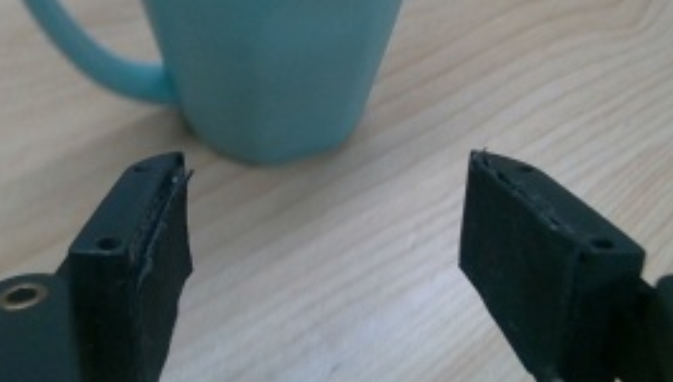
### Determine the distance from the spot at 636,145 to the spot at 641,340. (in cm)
16.8 cm.

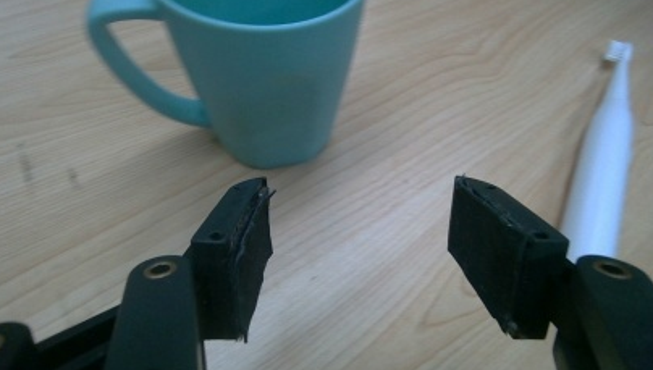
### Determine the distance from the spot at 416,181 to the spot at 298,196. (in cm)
7.1 cm.

